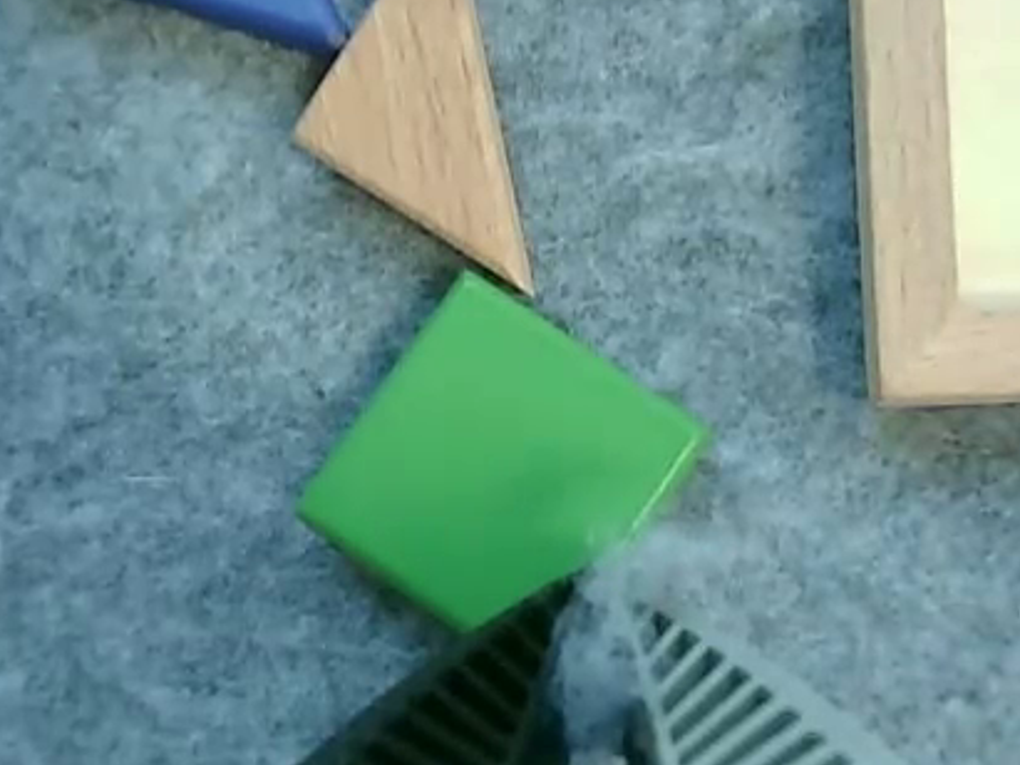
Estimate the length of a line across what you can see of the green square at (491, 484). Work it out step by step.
True size ≈ 3.5 cm
Endpoints: (408, 597), (590, 351)
Apparent size = √((590 − 408)² + (597 − 351)²) = 306 px
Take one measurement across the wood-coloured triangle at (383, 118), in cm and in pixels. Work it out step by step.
True size ≈ 2.4 cm
Endpoints: (297, 137), (493, 95)
Apparent size = √((493 − 297)² + (137 − 95)²) = 200 px
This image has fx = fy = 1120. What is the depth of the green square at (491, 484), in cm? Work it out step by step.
Distance = focal length × true size / apparent size = 1120 × 3.5 / 306 = 12.8 cm
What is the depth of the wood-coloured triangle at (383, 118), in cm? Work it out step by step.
Distance = focal length × true size / apparent size = 1120 × 2.4 / 200 = 13.4 cm
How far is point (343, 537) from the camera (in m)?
0.130
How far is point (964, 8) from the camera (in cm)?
13.8
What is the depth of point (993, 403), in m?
0.136
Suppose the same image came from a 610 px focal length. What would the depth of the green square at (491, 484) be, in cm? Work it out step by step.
Distance = focal length × true size / apparent size = 610 × 3.5 / 306 = 7.0 cm
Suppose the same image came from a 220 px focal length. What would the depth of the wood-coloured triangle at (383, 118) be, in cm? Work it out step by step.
Distance = focal length × true size / apparent size = 220 × 2.4 / 200 = 2.6 cm
